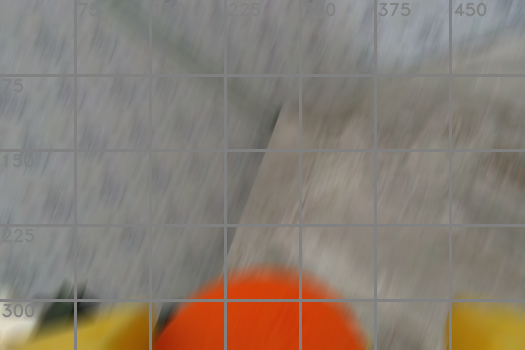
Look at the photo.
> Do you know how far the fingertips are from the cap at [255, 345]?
0.5 inches
